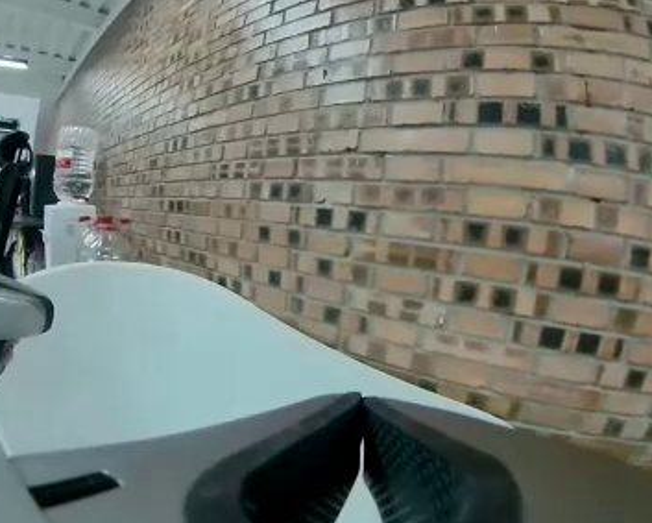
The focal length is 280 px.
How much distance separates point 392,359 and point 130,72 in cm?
199.3

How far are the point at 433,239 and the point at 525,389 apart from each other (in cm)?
36.3

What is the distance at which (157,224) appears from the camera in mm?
1116

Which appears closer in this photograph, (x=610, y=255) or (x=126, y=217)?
(x=610, y=255)

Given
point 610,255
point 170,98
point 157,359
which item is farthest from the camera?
point 170,98

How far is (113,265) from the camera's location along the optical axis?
2.472 feet

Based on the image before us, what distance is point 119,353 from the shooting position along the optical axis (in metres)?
0.698

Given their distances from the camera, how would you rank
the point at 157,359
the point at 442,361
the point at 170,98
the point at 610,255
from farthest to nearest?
the point at 170,98 > the point at 157,359 > the point at 442,361 > the point at 610,255

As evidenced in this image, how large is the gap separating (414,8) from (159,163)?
1090 mm

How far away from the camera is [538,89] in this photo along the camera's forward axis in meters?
0.377

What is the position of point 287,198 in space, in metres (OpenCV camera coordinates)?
(-0.102, -0.162, 0.712)

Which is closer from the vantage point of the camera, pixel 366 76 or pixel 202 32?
pixel 366 76

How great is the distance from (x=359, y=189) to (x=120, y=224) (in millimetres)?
1038

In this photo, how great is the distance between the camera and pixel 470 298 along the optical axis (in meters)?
0.495

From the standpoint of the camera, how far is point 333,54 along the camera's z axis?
1.959 feet

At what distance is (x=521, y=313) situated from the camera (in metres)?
0.443

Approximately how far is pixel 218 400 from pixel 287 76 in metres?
0.928

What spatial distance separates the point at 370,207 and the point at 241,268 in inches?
17.77

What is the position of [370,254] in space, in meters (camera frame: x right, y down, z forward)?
(0.097, -0.016, 0.602)

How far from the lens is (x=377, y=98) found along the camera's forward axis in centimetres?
55.2

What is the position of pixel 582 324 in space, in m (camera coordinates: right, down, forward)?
(0.467, 0.119, 0.380)

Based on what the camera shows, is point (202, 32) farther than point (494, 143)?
Yes

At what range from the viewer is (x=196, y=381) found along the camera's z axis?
0.759 metres
